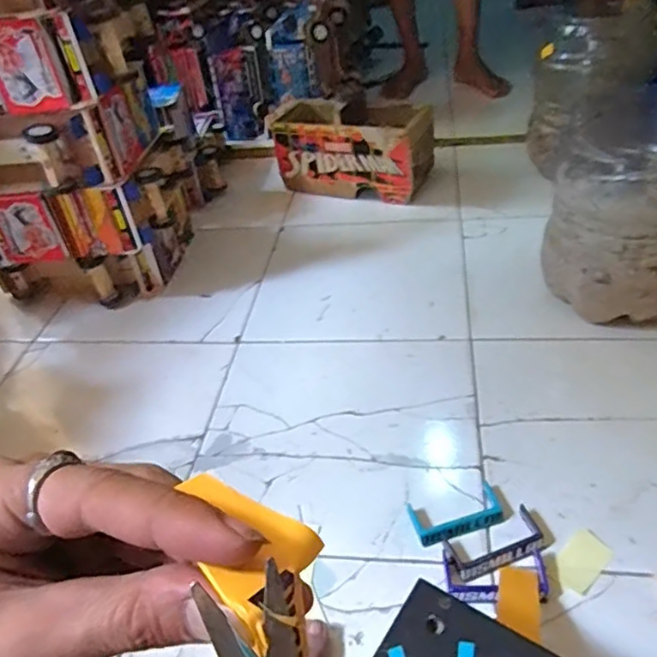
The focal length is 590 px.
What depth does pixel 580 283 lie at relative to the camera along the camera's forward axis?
88.7 centimetres

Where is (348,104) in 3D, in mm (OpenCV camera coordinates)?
(43, -478, 1263)

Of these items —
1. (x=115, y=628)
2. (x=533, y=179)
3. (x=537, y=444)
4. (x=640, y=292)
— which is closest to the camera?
(x=115, y=628)

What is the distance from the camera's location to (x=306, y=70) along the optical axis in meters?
1.453

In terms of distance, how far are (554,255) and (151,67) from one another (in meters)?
1.139

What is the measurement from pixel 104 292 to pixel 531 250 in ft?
2.709

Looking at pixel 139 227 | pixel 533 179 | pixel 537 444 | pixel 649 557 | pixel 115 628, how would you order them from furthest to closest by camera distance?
pixel 533 179 → pixel 139 227 → pixel 537 444 → pixel 649 557 → pixel 115 628

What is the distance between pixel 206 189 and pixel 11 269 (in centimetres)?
46.9

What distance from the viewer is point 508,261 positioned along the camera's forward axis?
1.098 meters

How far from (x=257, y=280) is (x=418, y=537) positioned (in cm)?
63.2

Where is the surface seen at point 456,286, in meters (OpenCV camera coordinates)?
(0.228, -0.074, 1.051)

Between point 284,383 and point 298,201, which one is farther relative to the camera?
point 298,201

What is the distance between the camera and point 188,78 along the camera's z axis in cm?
151.2

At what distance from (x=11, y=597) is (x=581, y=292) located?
88.1 cm

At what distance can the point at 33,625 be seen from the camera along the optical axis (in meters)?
0.161

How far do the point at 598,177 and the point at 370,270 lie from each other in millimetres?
453

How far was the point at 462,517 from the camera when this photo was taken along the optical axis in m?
0.697

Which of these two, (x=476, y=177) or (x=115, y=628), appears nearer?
(x=115, y=628)

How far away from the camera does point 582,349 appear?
906mm

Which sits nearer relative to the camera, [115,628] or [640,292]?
[115,628]

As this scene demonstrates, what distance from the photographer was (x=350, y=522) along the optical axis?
28.51 inches

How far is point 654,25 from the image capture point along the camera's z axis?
1186 millimetres

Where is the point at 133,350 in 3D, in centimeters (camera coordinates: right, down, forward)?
(-35.0, 3.9, 105.9)
